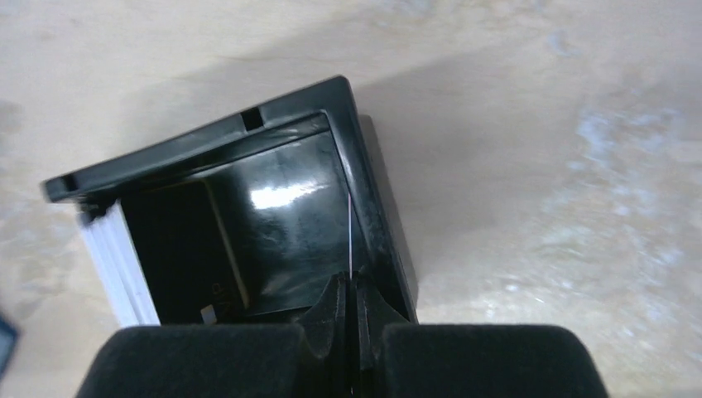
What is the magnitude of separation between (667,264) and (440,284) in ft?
0.363

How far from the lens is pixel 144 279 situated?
0.166 meters

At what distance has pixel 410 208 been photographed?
0.198 metres

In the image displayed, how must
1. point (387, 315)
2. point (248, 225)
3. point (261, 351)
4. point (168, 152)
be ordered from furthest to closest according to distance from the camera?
point (248, 225)
point (168, 152)
point (387, 315)
point (261, 351)

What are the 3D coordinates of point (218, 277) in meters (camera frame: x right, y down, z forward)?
(-0.080, 0.042, 0.208)

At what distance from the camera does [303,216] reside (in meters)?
0.207

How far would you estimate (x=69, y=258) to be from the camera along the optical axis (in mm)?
264

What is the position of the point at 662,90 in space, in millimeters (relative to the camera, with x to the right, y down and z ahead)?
(138, -51, 160)

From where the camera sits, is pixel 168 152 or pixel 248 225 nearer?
pixel 168 152

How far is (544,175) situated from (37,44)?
316 mm

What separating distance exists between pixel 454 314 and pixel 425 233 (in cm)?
5.1

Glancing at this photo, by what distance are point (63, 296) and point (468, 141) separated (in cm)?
31.6

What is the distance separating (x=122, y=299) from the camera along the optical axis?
0.561ft

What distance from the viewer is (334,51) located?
189 millimetres

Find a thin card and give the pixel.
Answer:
(351, 236)

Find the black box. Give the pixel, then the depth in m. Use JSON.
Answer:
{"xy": [290, 199], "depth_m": 0.207}

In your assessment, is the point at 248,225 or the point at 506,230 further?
the point at 248,225

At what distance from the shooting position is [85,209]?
0.545ft

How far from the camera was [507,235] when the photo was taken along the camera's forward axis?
18.9 cm
